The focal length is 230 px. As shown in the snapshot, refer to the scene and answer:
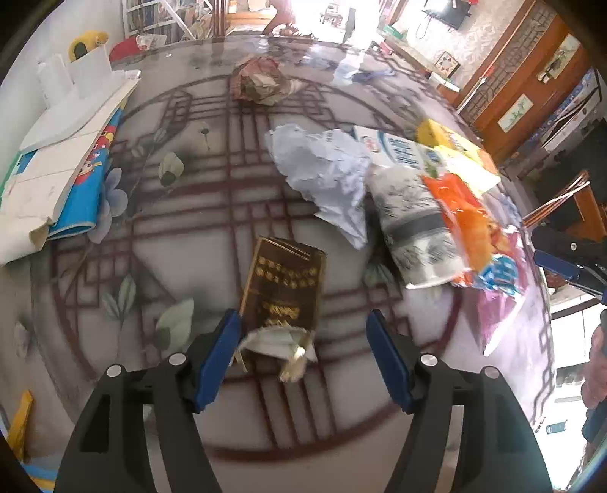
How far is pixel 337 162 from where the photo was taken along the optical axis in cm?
13.6

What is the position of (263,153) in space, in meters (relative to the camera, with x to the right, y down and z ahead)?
(-0.038, -0.095, 0.199)

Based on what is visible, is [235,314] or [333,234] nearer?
[235,314]

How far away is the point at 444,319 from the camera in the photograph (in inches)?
6.97

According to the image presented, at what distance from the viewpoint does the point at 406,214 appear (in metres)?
0.143

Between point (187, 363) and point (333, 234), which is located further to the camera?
point (333, 234)

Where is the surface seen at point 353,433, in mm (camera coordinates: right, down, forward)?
(36, 129, 130)

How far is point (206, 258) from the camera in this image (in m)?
0.156

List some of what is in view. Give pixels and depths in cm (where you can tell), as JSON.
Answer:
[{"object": "printed paper cup", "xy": [413, 227], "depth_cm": 14.2}, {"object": "patterned glass table", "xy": [151, 258]}, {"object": "crumpled brown ball", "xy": [258, 79], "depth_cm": 17.3}, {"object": "crumpled white paper", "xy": [323, 175], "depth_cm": 14.2}, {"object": "blue book", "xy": [81, 203]}]

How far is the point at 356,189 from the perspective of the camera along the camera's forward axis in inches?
5.94

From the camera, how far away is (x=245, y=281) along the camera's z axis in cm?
15.6

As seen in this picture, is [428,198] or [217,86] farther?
[217,86]

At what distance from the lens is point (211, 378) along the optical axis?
0.071 meters

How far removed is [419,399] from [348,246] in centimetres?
13.5

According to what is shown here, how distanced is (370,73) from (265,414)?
0.514 metres

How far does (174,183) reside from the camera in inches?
6.71

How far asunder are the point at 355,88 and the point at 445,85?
7.754 feet

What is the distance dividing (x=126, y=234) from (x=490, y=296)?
32.1 centimetres
